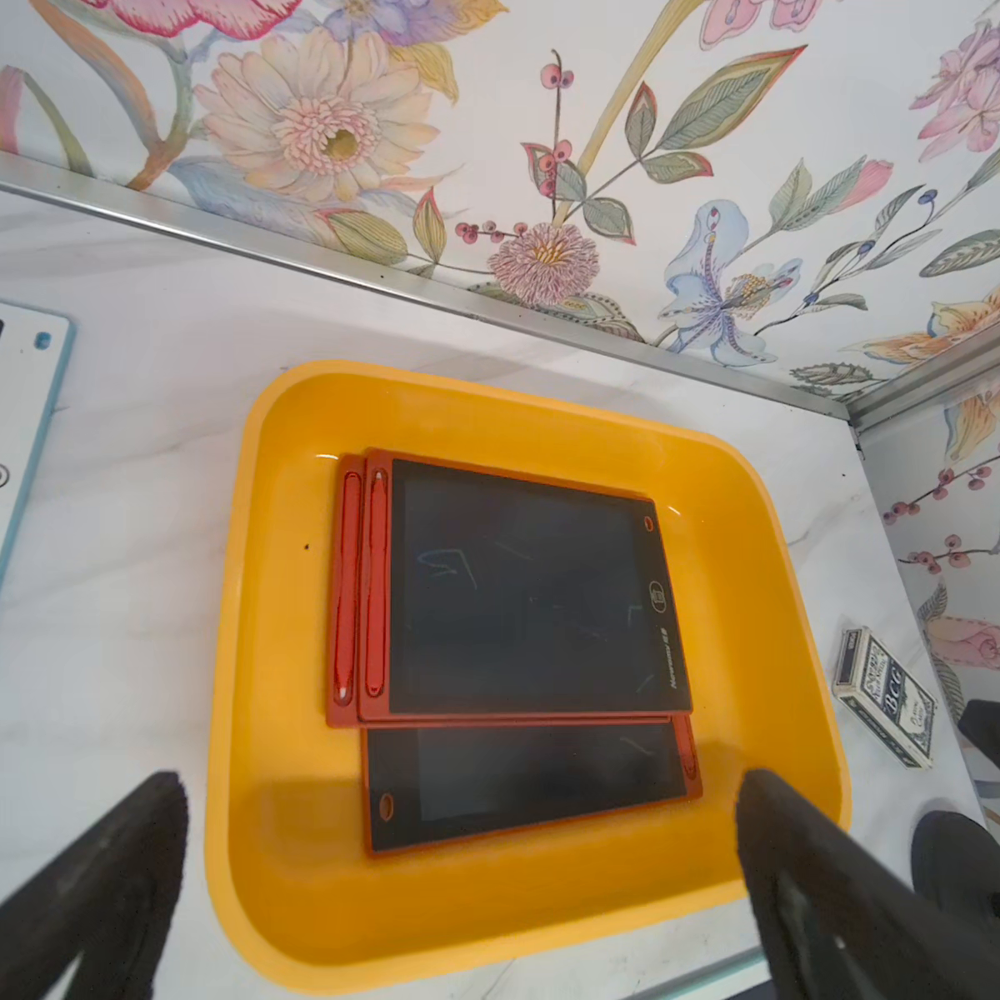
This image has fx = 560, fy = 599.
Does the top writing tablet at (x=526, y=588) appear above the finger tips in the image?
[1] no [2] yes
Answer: 2
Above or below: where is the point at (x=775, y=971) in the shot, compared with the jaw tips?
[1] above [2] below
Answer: 2
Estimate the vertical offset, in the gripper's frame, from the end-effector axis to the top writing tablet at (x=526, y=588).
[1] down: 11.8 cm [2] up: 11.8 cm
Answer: 1
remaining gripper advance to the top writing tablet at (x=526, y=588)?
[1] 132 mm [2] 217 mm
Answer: 2
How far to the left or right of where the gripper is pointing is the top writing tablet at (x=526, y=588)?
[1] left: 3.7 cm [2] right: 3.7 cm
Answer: 2
